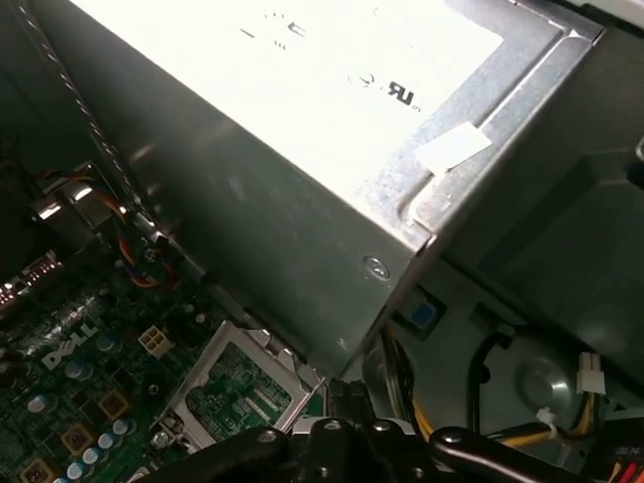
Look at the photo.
[request] Which sits in front relative to the camera, point 131,345 or point 629,29? Answer in a sentence.
[reply] Pretty sure it's point 629,29.
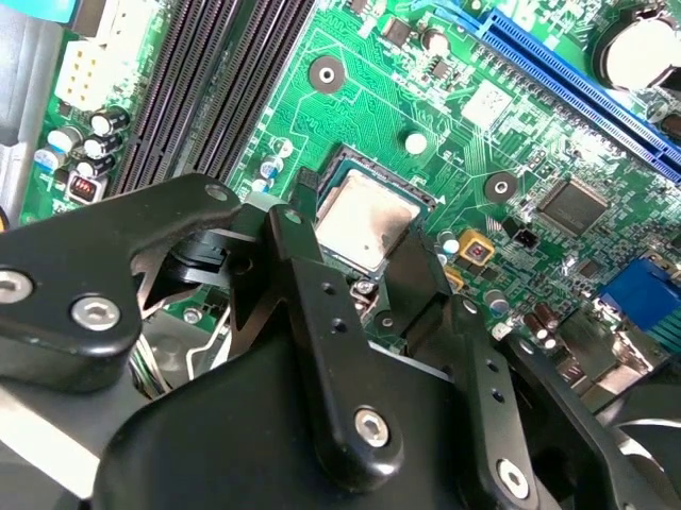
[request] Which sits in front relative to the camera, point 513,123 or point 367,481? Answer in a sentence.
[reply] Pretty sure it's point 367,481.
